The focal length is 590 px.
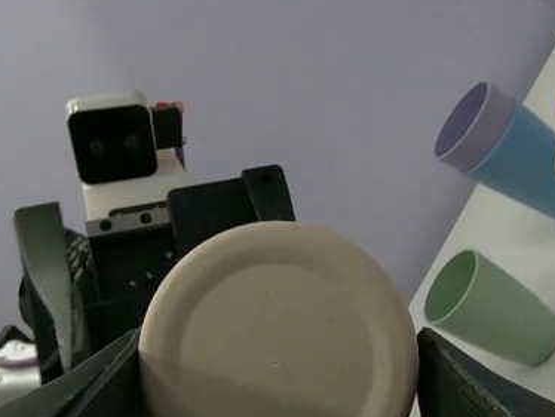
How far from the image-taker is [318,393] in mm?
117

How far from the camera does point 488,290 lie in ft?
1.57

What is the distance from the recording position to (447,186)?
2.947 ft

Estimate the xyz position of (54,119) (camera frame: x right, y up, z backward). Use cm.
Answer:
(-31.3, 12.4, -83.5)

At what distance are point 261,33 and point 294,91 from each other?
95 millimetres

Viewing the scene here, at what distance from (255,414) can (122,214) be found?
19.6cm

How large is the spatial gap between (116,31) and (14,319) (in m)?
0.43

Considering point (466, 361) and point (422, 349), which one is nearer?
point (466, 361)

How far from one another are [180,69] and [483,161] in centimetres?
48.3

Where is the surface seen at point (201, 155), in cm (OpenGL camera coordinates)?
(-11.0, 7.6, -85.7)

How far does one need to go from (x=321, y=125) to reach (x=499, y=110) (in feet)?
1.24

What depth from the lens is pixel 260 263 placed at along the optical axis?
12.3cm

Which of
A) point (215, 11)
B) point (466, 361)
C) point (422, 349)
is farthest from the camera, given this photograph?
point (215, 11)

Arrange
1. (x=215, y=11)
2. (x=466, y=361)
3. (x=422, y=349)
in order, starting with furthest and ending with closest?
(x=215, y=11), (x=422, y=349), (x=466, y=361)

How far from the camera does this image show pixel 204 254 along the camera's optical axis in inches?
4.91

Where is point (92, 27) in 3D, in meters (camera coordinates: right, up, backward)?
(-0.259, 0.253, -0.841)

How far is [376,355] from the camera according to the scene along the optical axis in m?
0.12

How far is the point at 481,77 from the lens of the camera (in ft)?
2.97

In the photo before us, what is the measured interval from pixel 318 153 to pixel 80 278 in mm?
630

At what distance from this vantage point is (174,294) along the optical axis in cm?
12.3

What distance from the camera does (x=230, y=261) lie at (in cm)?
12.4
